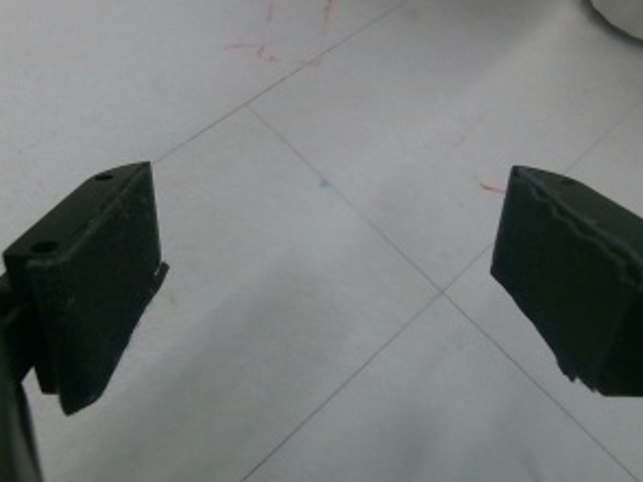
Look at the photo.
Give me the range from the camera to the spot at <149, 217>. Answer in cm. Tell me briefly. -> The camera is separated from the spot at <149, 217> by 10.0 cm.
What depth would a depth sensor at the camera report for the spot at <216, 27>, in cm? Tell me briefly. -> The spot at <216, 27> is at a depth of 18.3 cm.
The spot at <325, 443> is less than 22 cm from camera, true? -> Yes.
